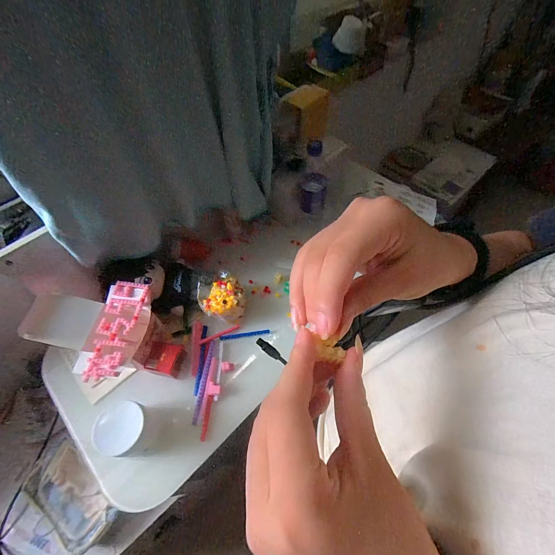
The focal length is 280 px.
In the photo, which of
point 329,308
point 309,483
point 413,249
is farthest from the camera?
point 413,249

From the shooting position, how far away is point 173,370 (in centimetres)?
52.7

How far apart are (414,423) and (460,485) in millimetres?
86

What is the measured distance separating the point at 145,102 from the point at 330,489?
51.3 centimetres

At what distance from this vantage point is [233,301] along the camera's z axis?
55.7cm

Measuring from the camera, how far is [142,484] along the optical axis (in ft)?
1.52

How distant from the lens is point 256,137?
1.756 feet

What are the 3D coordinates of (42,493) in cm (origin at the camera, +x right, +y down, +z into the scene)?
(-45.8, 42.1, 55.4)

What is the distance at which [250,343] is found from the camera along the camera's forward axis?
0.58 m

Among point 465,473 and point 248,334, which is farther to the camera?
point 248,334

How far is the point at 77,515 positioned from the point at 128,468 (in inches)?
8.17

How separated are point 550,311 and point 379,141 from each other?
498 mm

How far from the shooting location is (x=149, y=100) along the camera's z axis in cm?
42.3

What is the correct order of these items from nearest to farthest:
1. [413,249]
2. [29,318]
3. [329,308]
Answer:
[329,308]
[413,249]
[29,318]

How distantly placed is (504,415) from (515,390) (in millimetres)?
15

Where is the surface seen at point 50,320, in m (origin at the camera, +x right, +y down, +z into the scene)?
(-0.390, 0.074, 0.487)

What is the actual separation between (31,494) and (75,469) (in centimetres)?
8.6

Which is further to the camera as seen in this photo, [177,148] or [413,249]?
[177,148]

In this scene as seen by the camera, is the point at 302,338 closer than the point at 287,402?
No

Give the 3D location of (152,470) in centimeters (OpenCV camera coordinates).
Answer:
(-21.0, 32.4, 47.7)

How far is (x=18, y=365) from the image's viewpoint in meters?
0.64

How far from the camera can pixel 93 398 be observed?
20.60 inches

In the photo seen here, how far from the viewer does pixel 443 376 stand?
208 millimetres
